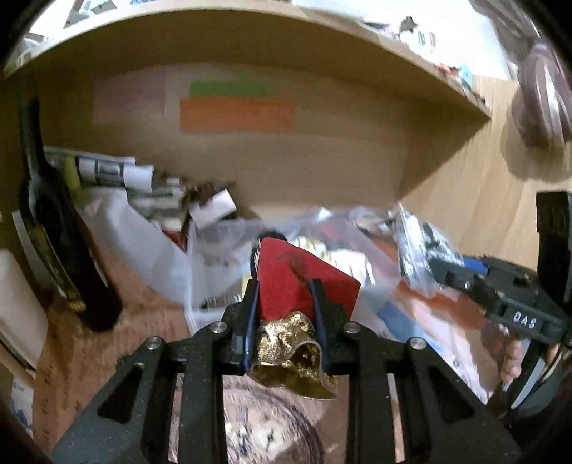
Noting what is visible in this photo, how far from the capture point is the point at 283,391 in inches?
6.85

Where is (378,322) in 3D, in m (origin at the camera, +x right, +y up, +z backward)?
(0.125, -0.124, -0.259)

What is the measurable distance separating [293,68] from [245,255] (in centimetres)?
33.5

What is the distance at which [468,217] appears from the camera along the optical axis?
1.075ft

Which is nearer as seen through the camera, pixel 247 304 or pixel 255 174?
pixel 247 304

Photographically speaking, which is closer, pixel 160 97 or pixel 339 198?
pixel 160 97

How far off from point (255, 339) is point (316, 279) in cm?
4.9

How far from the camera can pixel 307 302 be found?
4.17 inches

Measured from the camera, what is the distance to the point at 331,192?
0.47 metres

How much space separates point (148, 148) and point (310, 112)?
0.30m

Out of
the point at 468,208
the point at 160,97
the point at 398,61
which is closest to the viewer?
the point at 398,61

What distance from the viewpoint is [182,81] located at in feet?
0.87

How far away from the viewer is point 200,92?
11.34 inches

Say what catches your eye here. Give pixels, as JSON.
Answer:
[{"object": "table", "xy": [89, 342]}, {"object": "dark glass bottle", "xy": [54, 232]}, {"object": "clear plastic storage box", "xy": [221, 250]}]

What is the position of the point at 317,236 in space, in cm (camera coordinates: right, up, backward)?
(5.3, -0.9, -36.9)

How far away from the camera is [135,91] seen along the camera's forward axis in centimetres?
24.3

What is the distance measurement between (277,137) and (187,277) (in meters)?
0.29

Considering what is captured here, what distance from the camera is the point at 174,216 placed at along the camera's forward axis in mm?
279
